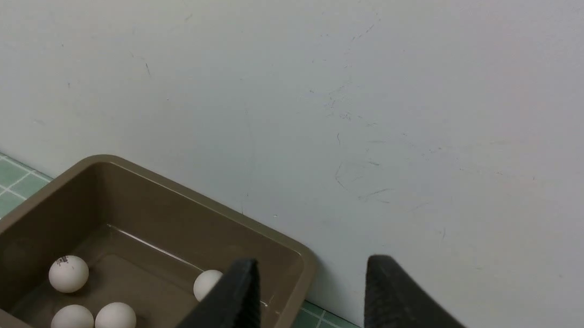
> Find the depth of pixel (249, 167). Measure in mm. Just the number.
533
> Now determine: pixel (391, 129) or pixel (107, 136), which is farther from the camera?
pixel (107, 136)
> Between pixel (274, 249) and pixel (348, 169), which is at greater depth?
pixel (274, 249)
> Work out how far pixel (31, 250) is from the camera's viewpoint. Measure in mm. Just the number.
529
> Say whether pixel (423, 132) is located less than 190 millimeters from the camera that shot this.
Nope.
